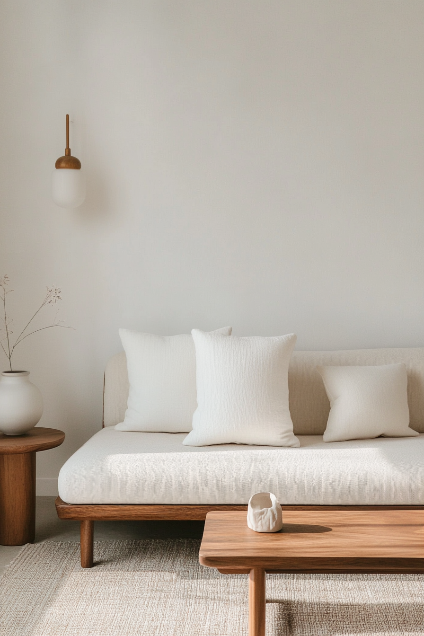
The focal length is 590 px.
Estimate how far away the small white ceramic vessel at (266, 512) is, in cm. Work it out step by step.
Edges: (264, 492), (264, 532)
Actual span ≈ 12.6 cm
Span in pixels = 532 − 492 = 40 px
Depth = focal length × actual span / span in pixels = 590 × 12.6 / 40 = 185.8 cm
